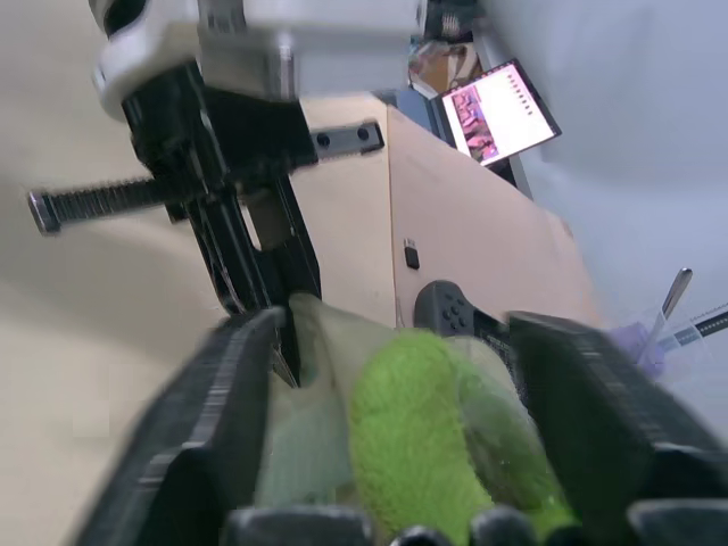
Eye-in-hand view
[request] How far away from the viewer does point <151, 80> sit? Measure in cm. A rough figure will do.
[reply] It's about 14 centimeters away.
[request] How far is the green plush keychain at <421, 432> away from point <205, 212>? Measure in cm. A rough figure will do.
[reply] They're about 11 centimeters apart.
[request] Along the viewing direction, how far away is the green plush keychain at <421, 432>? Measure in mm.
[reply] Approximately 83 millimeters.
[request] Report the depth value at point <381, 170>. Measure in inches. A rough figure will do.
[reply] 21 inches or so.
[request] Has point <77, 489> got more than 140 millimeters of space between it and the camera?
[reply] yep
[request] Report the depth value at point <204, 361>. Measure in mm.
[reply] I'd say 73 millimeters.
